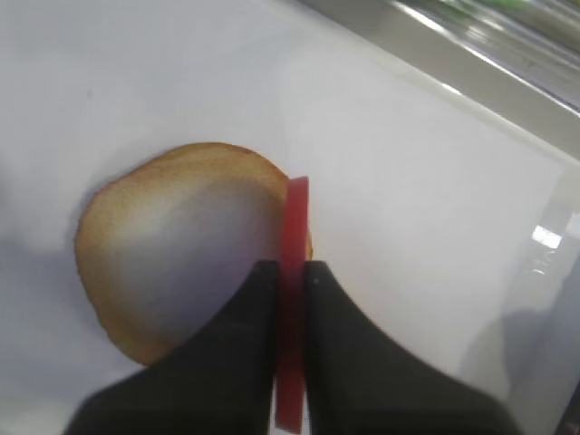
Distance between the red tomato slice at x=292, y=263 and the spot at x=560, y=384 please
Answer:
approx. 17.7 cm
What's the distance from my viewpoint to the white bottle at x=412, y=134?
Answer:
I can't find the white bottle in this picture.
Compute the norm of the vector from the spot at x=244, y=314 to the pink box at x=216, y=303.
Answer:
This photo doesn't show any pink box.
